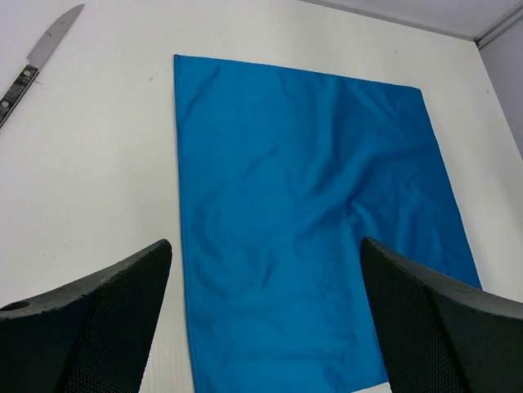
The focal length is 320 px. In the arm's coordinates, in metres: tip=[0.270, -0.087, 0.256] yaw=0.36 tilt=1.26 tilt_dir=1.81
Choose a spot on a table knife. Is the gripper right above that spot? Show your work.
Table knife: at (37, 61)
Where the gripper would land: (187, 285)
Offset right in the picture ≈ -0.201 m
Offset up in the picture ≈ 0.251 m
Picture right, in the arm's axes = (cos(yaw), sin(yaw)) = (cos(0.36), sin(0.36)) = (0.936, 0.352)
Picture up, in the arm's axes = (-sin(yaw), cos(yaw)) = (-0.352, 0.936)
Move = offset right × picture right + offset up × picture up = -0.201 × (0.936, 0.352) + 0.251 × (-0.352, 0.936) = (-0.276, 0.164) m
New position = tip + move = (0.270, -0.087) + (-0.276, 0.164) = (-0.006, 0.077) m
Length of the move = √((-0.276)² + 0.164²) = 0.321 m
Lined up (within 0.02 m)? 0.321 ≥ 0.02, so no
